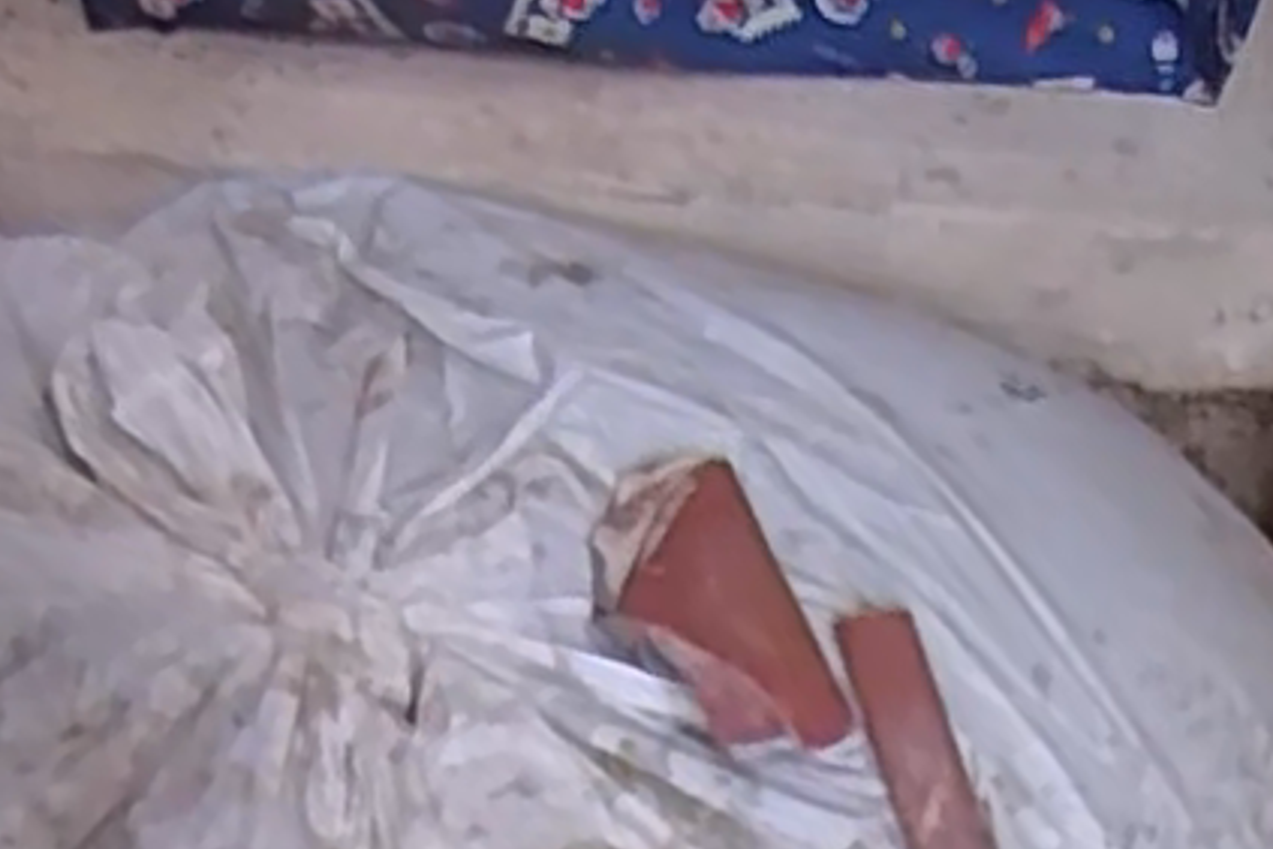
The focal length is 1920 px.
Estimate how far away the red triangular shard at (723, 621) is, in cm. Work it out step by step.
Opposite edges: (669, 462), (813, 750)
Physical size ≈ 9.2 cm
Size in the image = √((813 - 669)² + (750 - 462)²) = 322 px
Distance from the camera = focal length · physical size / size in the image = 1920 · 9.2 / 322 = 54.9 cm
